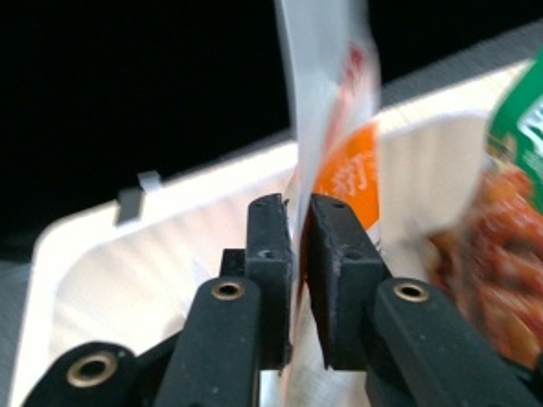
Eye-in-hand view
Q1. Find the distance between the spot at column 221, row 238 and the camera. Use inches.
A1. It's roughly 8.7 in from the lens.

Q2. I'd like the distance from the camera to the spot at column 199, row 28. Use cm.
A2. The spot at column 199, row 28 sits about 74.6 cm away.

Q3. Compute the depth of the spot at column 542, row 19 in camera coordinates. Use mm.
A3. Estimated at 1034 mm.

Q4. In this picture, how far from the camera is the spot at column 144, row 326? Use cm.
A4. Close to 24.8 cm.

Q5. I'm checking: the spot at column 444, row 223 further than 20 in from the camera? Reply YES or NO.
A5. NO

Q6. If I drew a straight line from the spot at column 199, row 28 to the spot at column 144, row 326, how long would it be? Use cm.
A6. Best guess: 64.7 cm.

